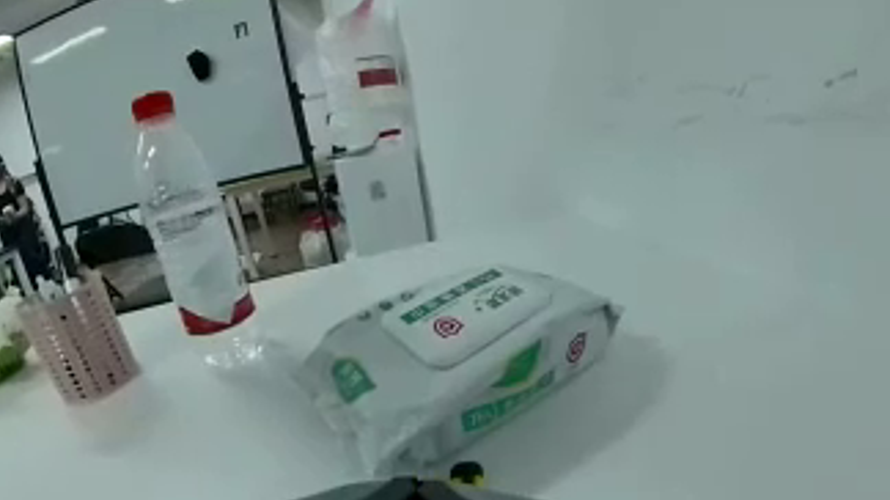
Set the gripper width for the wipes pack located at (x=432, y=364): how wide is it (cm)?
Approx. 9.2 centimeters

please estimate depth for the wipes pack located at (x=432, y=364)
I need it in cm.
Approx. 21.2 centimeters

